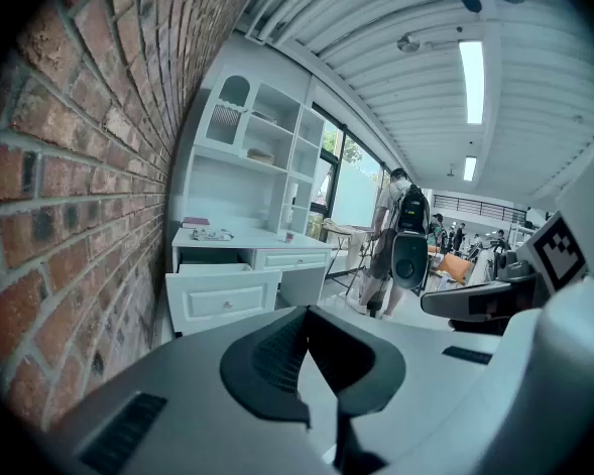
camera range to the surface at (263, 107) ... 110.4 centimeters
lens-to-surface at (247, 127) distance ... 103.3 centimeters
the surface at (173, 179) camera distance ... 95.4 centimeters
the surface at (180, 151) camera range ... 91.8 centimeters
